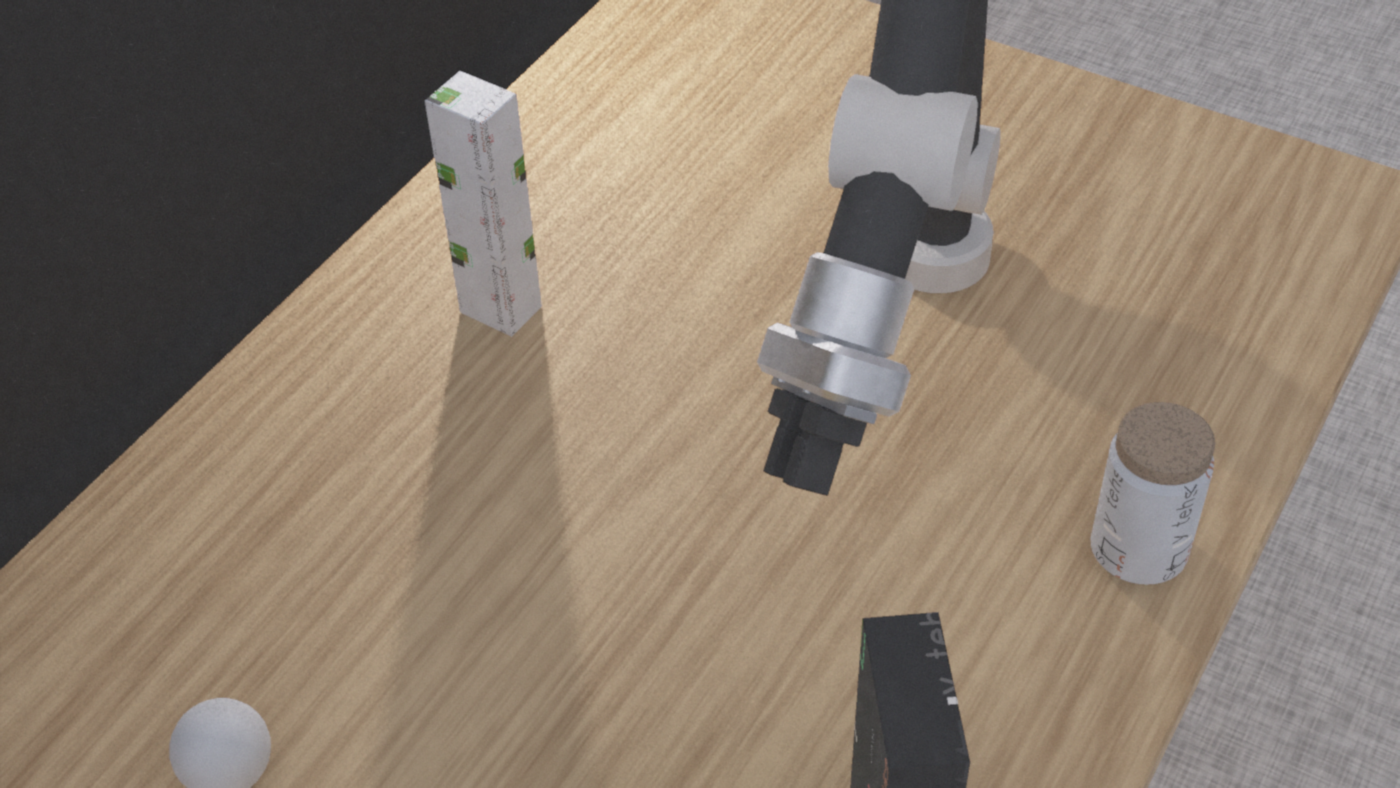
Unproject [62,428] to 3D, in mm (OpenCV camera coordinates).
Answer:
(-433, 23, 1247)

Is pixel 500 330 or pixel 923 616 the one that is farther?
pixel 500 330

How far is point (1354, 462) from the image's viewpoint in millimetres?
2178

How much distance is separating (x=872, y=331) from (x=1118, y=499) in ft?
0.785

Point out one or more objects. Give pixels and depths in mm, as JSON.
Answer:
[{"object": "ball", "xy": [220, 745], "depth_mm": 1033}]

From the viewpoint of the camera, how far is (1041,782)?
1.065 meters

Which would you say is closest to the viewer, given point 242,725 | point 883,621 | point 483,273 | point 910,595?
point 883,621

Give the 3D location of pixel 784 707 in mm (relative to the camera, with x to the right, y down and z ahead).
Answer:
(51, 188, 1104)

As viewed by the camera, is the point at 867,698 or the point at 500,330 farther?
the point at 500,330

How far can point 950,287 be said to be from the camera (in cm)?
133.4

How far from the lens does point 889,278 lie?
0.966m

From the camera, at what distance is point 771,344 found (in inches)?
39.85

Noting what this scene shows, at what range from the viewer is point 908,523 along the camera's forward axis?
1.198 metres

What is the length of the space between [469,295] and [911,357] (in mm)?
319

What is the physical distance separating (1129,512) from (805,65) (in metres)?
0.571

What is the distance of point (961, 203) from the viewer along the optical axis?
4.210 feet

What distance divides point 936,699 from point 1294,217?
2.160 feet

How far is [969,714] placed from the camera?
1.097 meters
